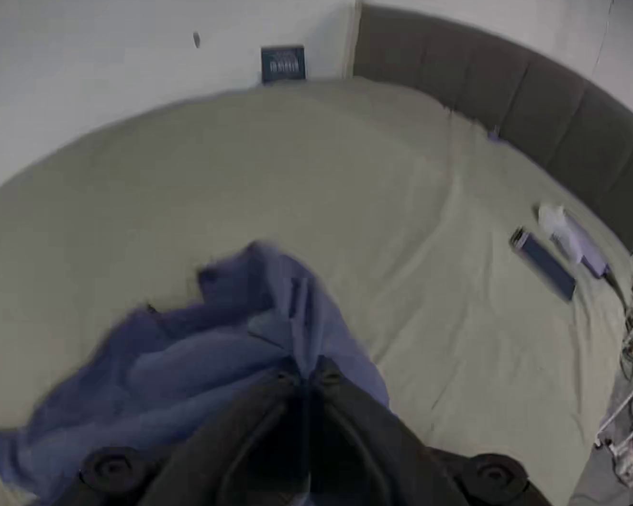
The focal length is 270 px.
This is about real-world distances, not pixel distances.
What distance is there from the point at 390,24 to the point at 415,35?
0.108m

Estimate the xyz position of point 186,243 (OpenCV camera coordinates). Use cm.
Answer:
(-14.9, -1.1, 28.8)

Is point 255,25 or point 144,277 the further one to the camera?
point 255,25

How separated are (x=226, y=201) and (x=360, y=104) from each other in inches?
19.05

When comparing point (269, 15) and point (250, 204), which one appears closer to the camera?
point (250, 204)

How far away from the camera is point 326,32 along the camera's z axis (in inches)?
32.48

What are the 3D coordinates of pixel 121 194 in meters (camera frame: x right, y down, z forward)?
(-0.296, -0.088, 0.336)

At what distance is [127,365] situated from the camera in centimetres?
17.9

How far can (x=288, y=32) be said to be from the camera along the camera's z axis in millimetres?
750

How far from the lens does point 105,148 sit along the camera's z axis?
1.434 ft

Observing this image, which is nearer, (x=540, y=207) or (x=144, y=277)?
(x=144, y=277)

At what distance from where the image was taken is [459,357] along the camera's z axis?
0.779ft

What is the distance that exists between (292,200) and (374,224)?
112mm

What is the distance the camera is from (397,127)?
0.536 meters

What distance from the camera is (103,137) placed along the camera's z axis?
0.476 m

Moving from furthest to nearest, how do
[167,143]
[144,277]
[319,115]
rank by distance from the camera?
1. [319,115]
2. [167,143]
3. [144,277]

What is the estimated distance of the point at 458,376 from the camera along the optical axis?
0.736ft

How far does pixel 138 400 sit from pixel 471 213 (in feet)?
1.556

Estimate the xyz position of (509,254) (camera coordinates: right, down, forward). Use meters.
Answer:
(0.288, 0.003, 0.339)

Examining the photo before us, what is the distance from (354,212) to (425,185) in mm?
148

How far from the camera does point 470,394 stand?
0.698 ft

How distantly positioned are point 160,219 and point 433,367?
0.356m

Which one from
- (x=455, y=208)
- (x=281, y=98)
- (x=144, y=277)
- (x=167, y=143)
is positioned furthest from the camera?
(x=281, y=98)
